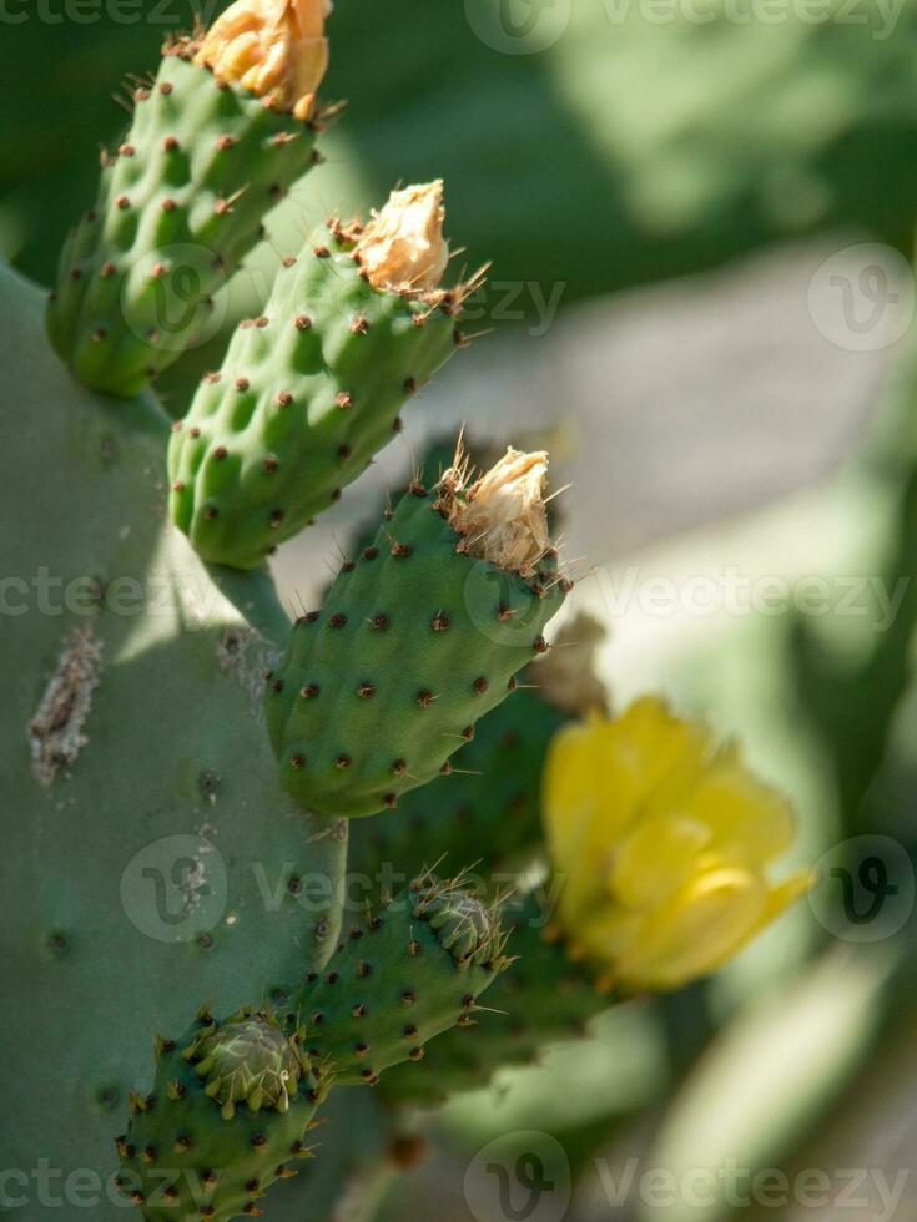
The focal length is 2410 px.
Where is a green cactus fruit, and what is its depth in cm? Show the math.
Location: (170, 222)
Opposite edges: (85, 384), (242, 87)
Apparent span = √((242 − 85)² + (384 − 87)²) = 336 px
True span ≈ 6.2 cm
Depth = focal length × true span ÷ apparent span = 2410 × 6.2 ÷ 336 = 44.5 cm
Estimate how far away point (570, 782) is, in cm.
49.1
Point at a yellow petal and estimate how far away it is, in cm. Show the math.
Location: (696, 929)
Opposite edges: (624, 980), (762, 882)
Apparent span = √((762 − 624)² + (980 − 882)²) = 169 px
True span ≈ 3.4 cm
Depth = focal length × true span ÷ apparent span = 2410 × 3.4 ÷ 169 = 48.5 cm
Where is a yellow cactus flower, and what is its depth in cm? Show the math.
Location: (661, 847)
Opposite edges: (614, 720), (706, 971)
Apparent span = √((706 − 614)² + (971 − 720)²) = 267 px
True span ≈ 5.4 cm
Depth = focal length × true span ÷ apparent span = 2410 × 5.4 ÷ 267 = 48.7 cm
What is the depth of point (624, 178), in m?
0.60
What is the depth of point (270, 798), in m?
0.42
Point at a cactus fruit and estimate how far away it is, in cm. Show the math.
Location: (316, 380)
Opposite edges: (196, 549), (439, 182)
Apparent span = √((439 − 196)² + (549 − 182)²) = 440 px
True span ≈ 7.6 cm
Depth = focal length × true span ÷ apparent span = 2410 × 7.6 ÷ 440 = 41.6 cm
